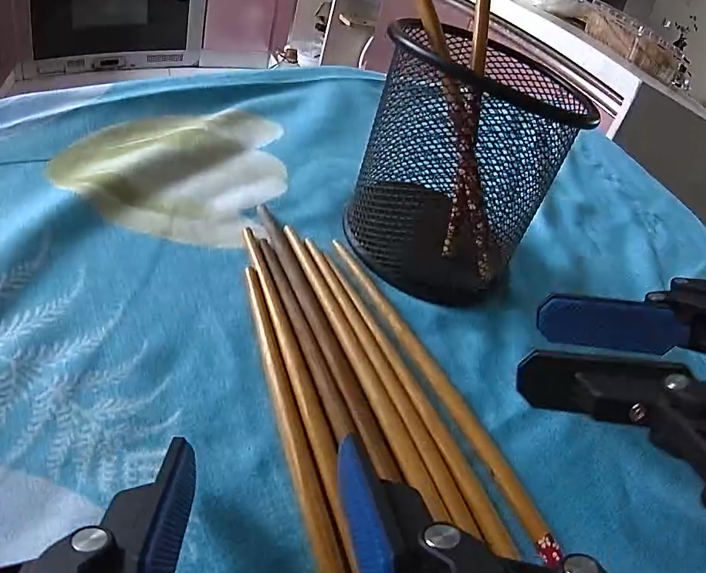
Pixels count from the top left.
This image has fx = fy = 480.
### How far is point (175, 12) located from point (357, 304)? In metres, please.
2.280 m

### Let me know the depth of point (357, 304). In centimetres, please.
18.5 cm

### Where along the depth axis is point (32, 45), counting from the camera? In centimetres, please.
165.9 cm

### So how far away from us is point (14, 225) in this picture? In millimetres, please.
164 mm

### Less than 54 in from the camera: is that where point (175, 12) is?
No

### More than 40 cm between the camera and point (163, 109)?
No

